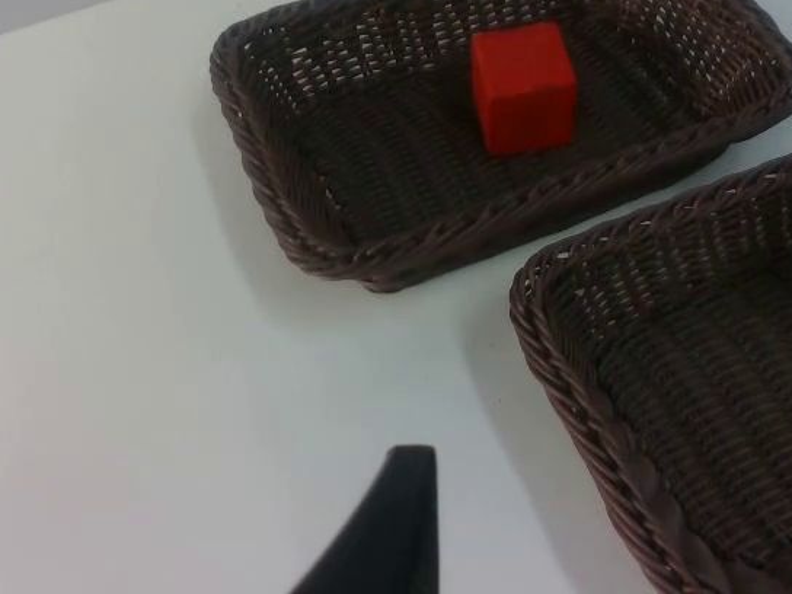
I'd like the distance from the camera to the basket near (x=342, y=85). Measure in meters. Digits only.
0.543

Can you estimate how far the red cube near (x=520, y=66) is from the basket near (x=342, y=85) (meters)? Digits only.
0.121

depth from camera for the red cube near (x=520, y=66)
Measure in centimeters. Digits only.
48.2

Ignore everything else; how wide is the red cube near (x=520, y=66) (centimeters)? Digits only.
5.6

